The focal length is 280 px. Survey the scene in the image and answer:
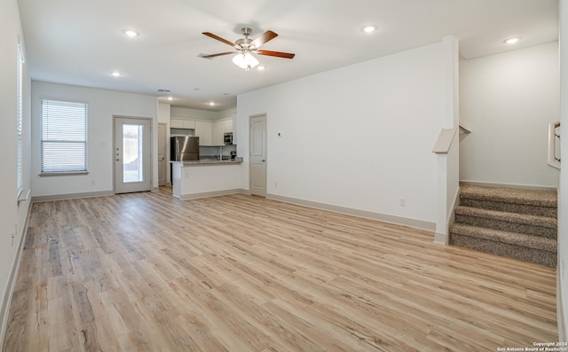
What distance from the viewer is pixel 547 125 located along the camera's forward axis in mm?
4074

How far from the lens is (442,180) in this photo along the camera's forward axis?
3.65 meters

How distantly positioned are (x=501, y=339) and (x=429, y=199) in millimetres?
2668

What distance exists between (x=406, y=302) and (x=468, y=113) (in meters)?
3.99

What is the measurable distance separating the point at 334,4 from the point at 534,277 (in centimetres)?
339

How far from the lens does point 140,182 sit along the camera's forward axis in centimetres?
792

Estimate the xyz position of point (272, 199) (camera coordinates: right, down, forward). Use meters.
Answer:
(-0.27, 0.59, 6.83)

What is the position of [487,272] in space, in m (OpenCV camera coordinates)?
(2.00, 0.95, 2.71)

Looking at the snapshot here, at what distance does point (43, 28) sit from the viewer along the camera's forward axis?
141 inches

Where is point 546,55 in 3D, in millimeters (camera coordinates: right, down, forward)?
(3809, -1753, 4008)

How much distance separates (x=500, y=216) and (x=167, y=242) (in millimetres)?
4232

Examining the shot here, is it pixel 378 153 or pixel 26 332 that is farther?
pixel 378 153

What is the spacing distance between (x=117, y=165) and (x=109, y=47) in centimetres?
406

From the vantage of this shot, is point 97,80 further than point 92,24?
Yes

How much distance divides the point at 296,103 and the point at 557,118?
14.2ft

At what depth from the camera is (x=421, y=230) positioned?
415 cm

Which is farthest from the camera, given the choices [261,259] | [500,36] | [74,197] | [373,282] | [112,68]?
[74,197]

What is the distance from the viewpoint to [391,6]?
119 inches

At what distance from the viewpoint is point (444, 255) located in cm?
316

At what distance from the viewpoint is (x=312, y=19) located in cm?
335

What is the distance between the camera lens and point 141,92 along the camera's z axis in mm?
7473

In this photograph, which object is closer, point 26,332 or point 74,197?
point 26,332

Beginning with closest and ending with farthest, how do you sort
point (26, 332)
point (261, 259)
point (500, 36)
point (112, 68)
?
point (26, 332) < point (261, 259) < point (500, 36) < point (112, 68)
